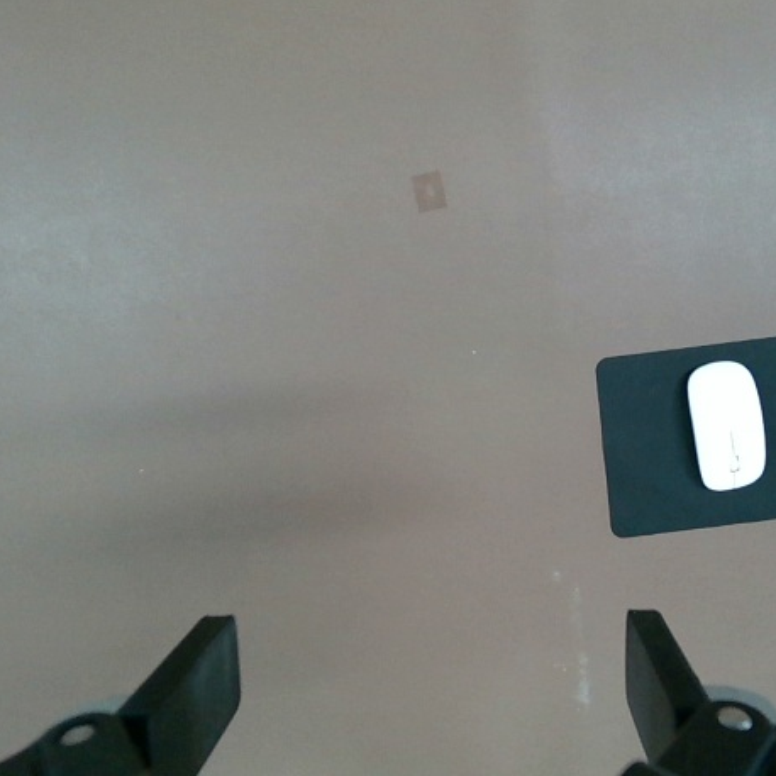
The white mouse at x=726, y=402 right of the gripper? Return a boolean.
True

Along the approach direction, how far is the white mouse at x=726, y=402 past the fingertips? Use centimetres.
38.4 centimetres.

